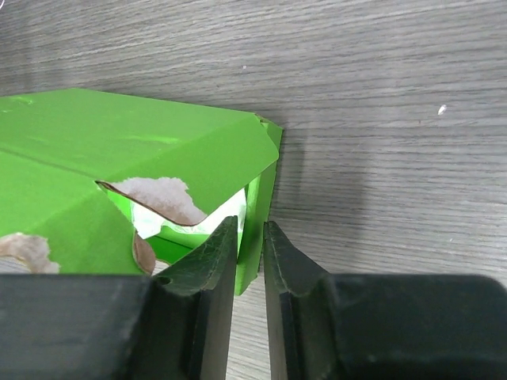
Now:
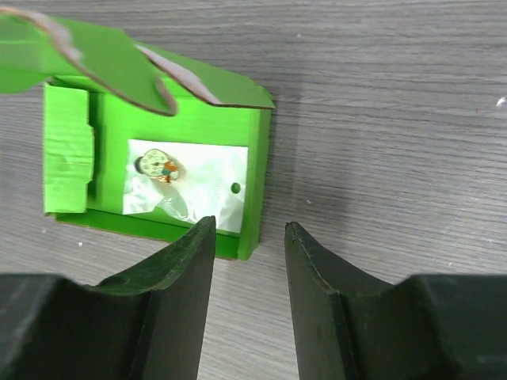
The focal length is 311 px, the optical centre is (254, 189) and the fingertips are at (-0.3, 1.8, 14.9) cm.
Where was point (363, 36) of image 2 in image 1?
[302, 60]
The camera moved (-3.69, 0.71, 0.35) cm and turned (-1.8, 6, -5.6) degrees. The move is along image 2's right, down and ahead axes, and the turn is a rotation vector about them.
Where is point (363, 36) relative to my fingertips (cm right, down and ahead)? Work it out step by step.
In image 1: (302, 60)
Lens distortion: small
Without the rotation = (302, 60) rotated by (1.8, -6, 5.6) degrees = (282, 54)
Disparity in x = 282 - 363 = -81 px
Pixels from centre = 282 - 254 = 28 px
Depth = (focal length · move right - pixels from centre · move ahead) / disparity = (311 · (-3.69) - 28 · 0.35) / (-81) = (-1147.59 - 9.8) / (-81) = -1157.39 / (-81) = 14.3 cm
Right of the camera = (x - centre x) · depth / focal length = (363 - 254) · 14.3 / 311 = 5.0 cm
Down from the camera = (y - centre y) · depth / focal length = (36 - 189) · 14.3 / 311 = -7.0 cm
Offset = (right, down, depth) - fingertips = (5.0, -7.0, 14.3) - (-0.3, 1.8, 14.9) = (5.3, -8.8, -0.6) cm
Is that point where the fingertips would close? no
